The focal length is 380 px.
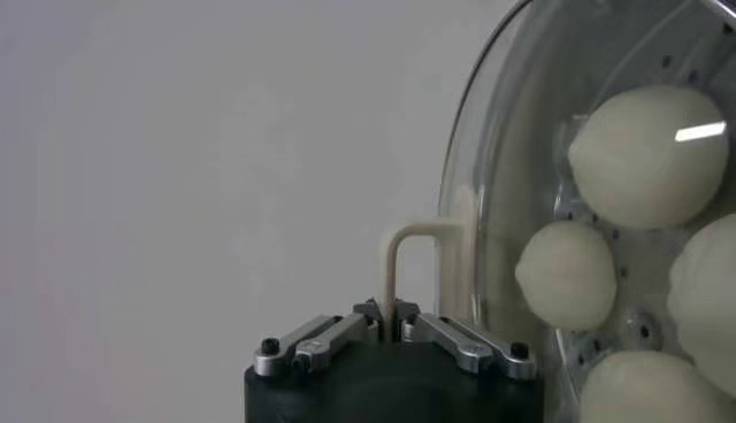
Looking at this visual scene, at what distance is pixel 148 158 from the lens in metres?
0.494

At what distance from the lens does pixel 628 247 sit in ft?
0.751

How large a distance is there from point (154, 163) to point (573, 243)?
0.492m

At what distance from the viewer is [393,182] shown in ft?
1.689

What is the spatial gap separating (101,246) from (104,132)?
0.488 ft

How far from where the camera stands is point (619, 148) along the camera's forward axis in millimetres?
200

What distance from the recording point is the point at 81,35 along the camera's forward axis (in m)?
0.480

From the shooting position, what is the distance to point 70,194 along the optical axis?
1.600 ft

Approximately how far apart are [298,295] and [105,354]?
0.875 ft

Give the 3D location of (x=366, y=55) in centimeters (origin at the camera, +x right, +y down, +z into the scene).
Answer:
(-0.5, -21.1, 50.6)

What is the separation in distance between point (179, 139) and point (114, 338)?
27.8 centimetres

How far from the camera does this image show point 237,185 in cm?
50.6

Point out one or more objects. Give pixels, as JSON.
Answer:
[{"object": "cover", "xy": [506, 174]}]

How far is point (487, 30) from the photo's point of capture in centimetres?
51.1

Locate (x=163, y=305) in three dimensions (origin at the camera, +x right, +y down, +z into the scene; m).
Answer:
(-0.275, 0.123, 0.502)
